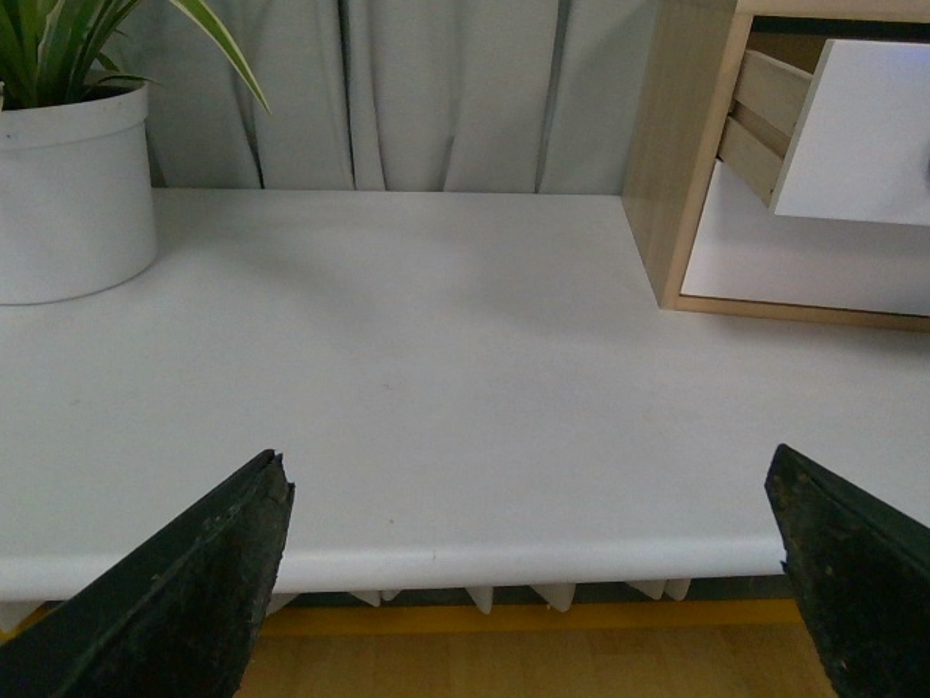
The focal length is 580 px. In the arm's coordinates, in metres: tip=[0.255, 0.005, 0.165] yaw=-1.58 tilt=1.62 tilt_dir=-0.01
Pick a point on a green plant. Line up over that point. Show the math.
Green plant: at (66, 189)
Where the gripper would land: below the picture
Offset right in the picture ~ -0.277 m
Offset up in the picture ~ 0.311 m
Picture right, in the arm's axes = (cos(yaw), sin(yaw)) = (cos(-1.58), sin(-1.58)) = (-0.009, -1.000)
Picture up, in the arm's axes = (-sin(yaw), cos(yaw)) = (1.000, -0.009)
Move = offset right * picture right + offset up * picture up = -0.277 * (-0.009, -1.000) + 0.311 * (1.000, -0.009) = (0.313, 0.274) m
Target = tip + move = (0.255, 0.005) + (0.313, 0.274) = (0.568, 0.279) m
Distance to move = sqrt(0.313**2 + 0.274**2) = 0.416 m
Lined up before the move (within 0.02 m)? 0.416 >= 0.02, so no
